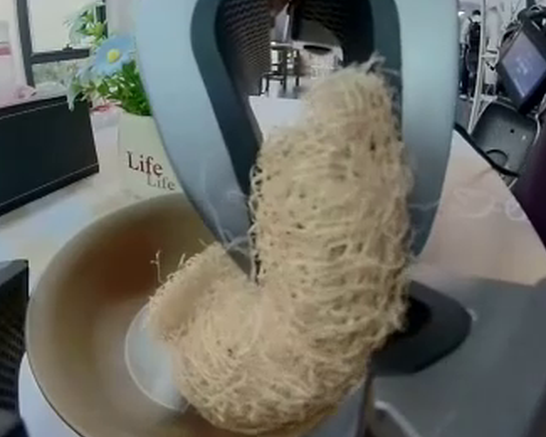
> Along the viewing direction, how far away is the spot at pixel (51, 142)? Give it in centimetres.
18.4cm from the camera.
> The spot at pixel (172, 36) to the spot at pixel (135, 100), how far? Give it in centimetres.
11.5cm
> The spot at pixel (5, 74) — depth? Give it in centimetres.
About 93.3cm.
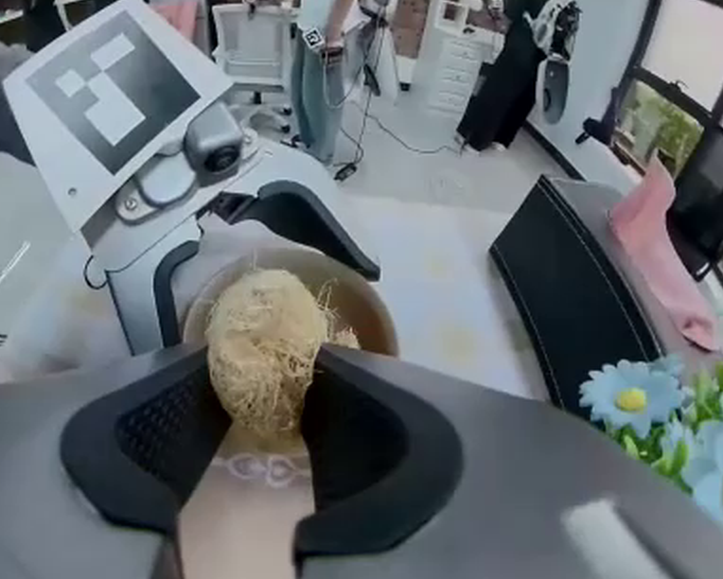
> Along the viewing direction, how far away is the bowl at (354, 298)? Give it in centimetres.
18.0cm from the camera.
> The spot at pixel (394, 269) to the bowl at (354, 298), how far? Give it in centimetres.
10.2cm
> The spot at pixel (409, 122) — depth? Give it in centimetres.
About 219.0cm.
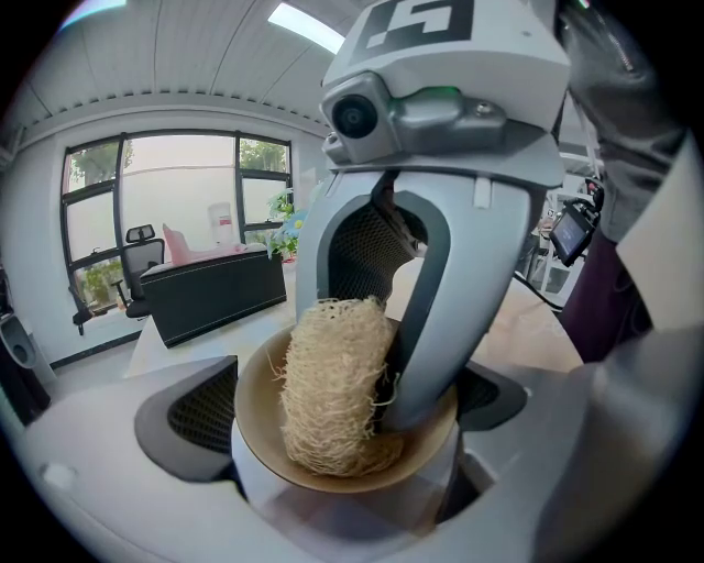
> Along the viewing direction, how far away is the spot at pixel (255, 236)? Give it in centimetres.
241.1cm from the camera.
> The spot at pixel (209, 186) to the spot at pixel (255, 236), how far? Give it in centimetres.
102.7cm
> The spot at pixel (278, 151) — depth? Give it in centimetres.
About 233.9cm.
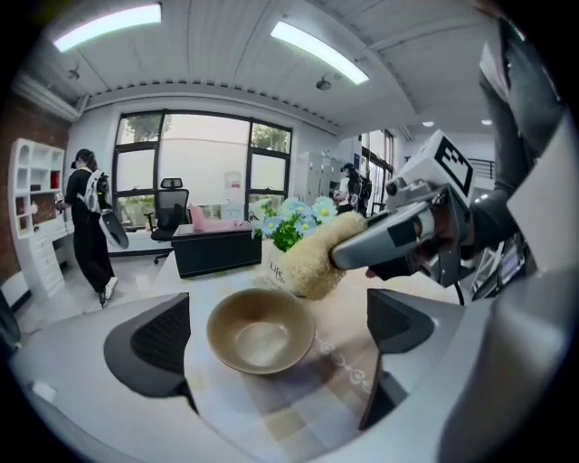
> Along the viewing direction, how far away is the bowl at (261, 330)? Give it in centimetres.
16.1cm from the camera.
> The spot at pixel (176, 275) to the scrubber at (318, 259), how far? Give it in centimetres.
33.5cm
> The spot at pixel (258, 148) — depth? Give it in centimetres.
About 254.1cm.
